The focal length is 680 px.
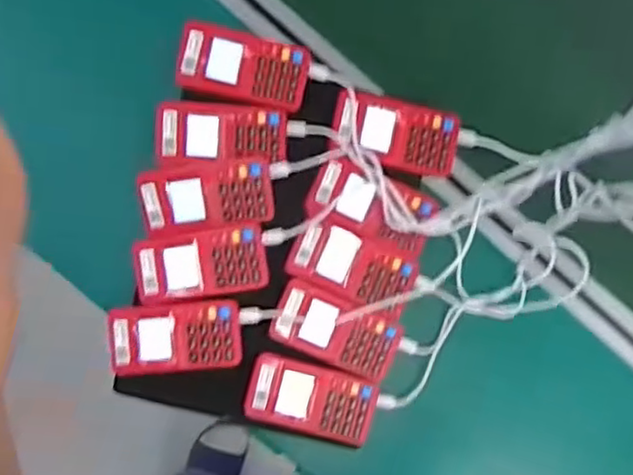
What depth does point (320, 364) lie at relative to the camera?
64.0 cm

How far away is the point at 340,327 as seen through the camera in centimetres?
64.6

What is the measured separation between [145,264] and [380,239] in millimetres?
223

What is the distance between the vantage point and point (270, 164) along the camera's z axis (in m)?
0.641

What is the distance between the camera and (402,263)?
66.1 centimetres

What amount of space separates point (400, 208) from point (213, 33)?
0.242m

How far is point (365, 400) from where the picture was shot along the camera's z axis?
2.104 feet

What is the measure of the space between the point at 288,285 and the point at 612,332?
0.347 m

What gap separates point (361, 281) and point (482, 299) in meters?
0.121

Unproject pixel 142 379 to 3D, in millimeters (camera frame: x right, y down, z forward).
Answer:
(-166, 135, 632)

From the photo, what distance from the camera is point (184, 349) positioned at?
61.4 cm

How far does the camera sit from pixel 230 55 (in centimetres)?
66.6

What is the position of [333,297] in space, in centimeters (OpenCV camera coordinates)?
(1.5, 5.8, 64.7)

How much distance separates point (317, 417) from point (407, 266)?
16.8 centimetres

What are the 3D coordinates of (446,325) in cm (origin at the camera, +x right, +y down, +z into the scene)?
(13.0, 9.0, 68.4)

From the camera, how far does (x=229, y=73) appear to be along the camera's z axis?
66.4cm

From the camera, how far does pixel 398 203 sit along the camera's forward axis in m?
0.642

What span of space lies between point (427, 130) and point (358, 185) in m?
0.087
